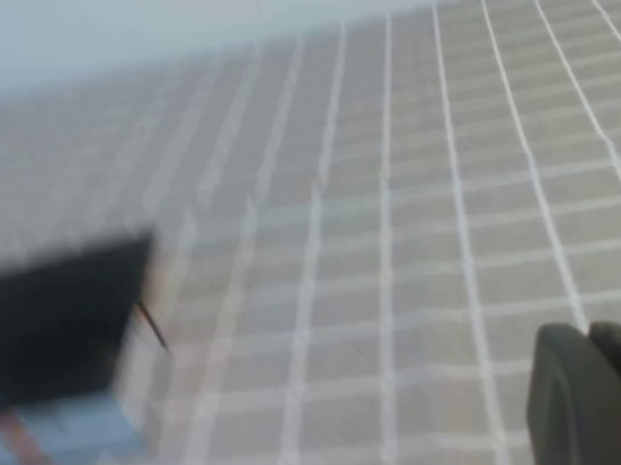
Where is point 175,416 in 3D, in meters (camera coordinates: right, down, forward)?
(-0.068, 0.093, 0.343)

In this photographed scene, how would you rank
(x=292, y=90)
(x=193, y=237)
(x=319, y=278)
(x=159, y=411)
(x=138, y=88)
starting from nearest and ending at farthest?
(x=159, y=411), (x=319, y=278), (x=193, y=237), (x=292, y=90), (x=138, y=88)

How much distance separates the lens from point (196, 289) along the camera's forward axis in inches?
16.54

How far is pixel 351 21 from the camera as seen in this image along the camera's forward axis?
745 mm

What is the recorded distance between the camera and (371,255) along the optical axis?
40.8 centimetres

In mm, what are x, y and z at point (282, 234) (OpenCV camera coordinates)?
(-19, 1, 446)

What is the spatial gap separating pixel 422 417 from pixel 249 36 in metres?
0.555

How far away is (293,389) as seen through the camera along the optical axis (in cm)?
33.7

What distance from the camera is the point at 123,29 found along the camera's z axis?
75.7 cm

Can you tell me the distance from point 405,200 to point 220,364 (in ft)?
0.541

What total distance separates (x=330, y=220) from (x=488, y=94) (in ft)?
0.618

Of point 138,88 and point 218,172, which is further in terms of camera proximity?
point 138,88

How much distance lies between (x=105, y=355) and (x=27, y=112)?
484 millimetres

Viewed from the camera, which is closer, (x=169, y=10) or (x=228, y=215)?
(x=228, y=215)

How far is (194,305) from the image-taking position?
0.409 m

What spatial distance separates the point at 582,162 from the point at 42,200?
0.413 metres

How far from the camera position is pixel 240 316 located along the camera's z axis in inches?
15.37

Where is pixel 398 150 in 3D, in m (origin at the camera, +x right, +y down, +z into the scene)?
(0.065, -0.061, 0.500)

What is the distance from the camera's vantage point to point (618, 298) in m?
0.335

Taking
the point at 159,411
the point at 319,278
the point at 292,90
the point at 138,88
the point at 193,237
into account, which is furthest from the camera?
the point at 138,88

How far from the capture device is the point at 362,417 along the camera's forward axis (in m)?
0.314

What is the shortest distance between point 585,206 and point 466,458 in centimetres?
18.7

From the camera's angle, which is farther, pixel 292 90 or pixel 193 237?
pixel 292 90
